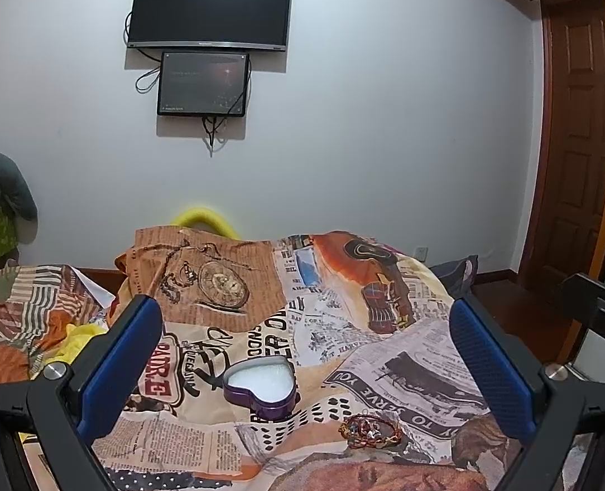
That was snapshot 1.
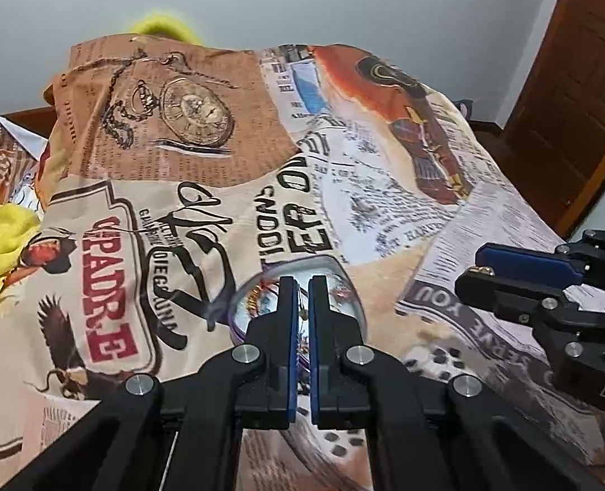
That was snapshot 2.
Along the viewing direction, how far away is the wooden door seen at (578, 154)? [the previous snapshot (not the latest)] Roughly 4.8 ft.
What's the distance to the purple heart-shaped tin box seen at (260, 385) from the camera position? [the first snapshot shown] It's about 1.4 ft away.
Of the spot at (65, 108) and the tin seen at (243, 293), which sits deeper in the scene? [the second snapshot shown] It would be the spot at (65, 108).
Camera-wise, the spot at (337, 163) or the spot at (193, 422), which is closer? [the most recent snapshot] the spot at (193, 422)
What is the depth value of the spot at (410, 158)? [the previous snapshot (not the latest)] It's 5.6 ft away.
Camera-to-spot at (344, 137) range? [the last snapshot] About 1.5 ft.
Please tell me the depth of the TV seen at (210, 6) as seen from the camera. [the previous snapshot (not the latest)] It's roughly 3.9 ft from the lens.
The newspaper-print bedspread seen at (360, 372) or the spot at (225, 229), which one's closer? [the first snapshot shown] The nearer one is the newspaper-print bedspread seen at (360, 372).
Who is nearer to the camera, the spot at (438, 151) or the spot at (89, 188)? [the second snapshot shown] Looks like the spot at (89, 188).
